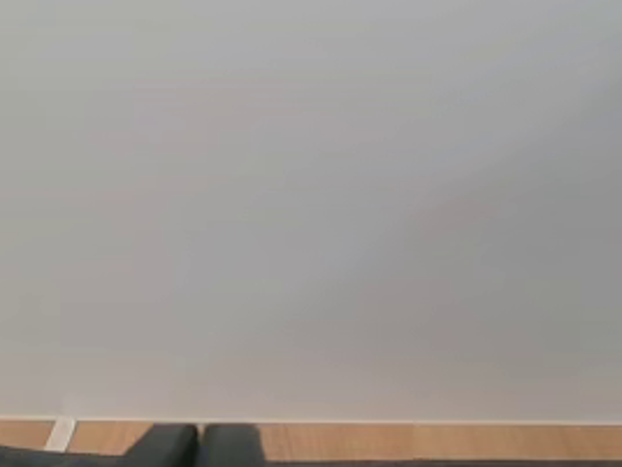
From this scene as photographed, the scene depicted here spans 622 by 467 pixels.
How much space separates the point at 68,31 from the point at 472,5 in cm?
19.7

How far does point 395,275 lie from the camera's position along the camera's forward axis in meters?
0.49

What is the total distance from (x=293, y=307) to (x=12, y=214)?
159 mm

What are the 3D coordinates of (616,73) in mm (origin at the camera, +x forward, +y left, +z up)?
(448, -151, 79)

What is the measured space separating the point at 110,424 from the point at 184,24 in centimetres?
23.4

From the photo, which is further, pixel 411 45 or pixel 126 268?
pixel 126 268

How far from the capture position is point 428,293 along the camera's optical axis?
495 millimetres

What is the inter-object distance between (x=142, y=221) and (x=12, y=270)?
7.9 centimetres

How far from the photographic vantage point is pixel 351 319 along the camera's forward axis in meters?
0.50

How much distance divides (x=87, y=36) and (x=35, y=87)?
3.8 centimetres

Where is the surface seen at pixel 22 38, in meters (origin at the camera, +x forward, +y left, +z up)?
(0.443, 0.143, 0.096)

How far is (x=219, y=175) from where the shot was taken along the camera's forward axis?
0.47m

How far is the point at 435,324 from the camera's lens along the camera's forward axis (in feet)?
1.65

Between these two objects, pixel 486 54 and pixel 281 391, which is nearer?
pixel 486 54

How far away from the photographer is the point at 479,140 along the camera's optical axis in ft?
1.51

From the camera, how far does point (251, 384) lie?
51.7 cm

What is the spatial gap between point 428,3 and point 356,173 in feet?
0.30

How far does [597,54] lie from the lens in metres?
0.45

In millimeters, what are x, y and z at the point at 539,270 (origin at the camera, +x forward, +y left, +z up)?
(489, -123, -20)

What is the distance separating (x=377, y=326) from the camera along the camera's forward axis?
0.50 m

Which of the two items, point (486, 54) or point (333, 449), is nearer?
point (486, 54)
